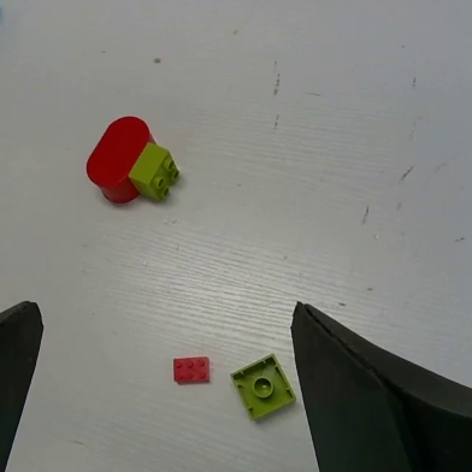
[request] Reply with right or left: which side of the lime plate at [263, 387] is the small red plate at [192, 371] on in the image?
Options: left | right
[reply] left
[request] After the gripper moves 5.1 centimeters in its pointing direction, are the fingertips beyond the point level with the small red plate at [192, 371]?
Options: No | Yes
[reply] No
